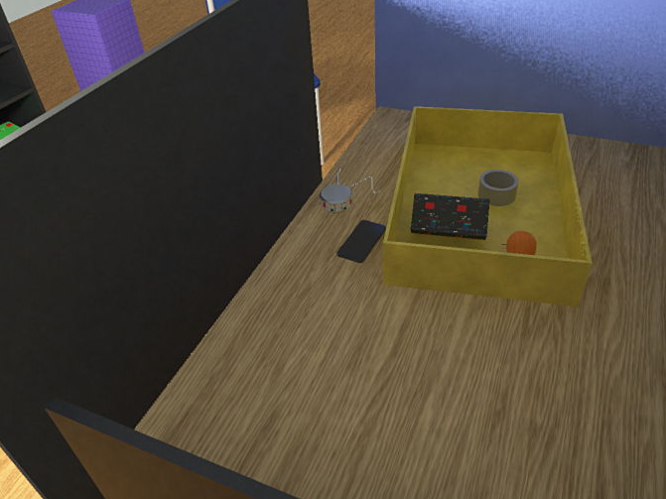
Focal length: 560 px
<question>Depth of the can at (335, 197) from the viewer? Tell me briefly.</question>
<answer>Close to 1.42 meters.</answer>
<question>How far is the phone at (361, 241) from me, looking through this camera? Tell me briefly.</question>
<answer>It's about 1.32 meters away.</answer>
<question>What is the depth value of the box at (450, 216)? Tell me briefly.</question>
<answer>Roughly 1.30 meters.</answer>
